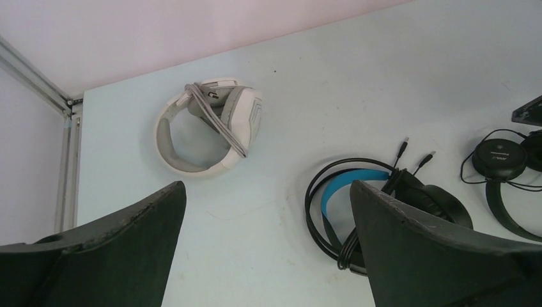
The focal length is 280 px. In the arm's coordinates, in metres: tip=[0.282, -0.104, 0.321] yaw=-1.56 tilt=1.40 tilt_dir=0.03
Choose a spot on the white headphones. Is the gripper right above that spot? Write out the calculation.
White headphones: pixel (215, 97)
Going straight down, the gripper lands at: (289, 266)
Offset right in the image ≈ -0.108 m
Offset up in the image ≈ 0.243 m
Image right, in the arm's axes = (cos(yaw), sin(yaw)) = (cos(-1.56), sin(-1.56)) = (0.011, -1.000)
Image up, in the arm's axes = (-sin(yaw), cos(yaw)) = (1.000, 0.011)
Move = offset right × image right + offset up × image up = -0.108 × (0.011, -1.000) + 0.243 × (1.000, 0.011) = (0.242, 0.111) m
Goal = tip + move = (0.282, -0.104) + (0.242, 0.111) = (0.524, 0.007) m
Distance to move = √(0.242² + 0.111²) = 0.266 m
Lined up (within 0.02 m)? 0.266 ≥ 0.02, so no
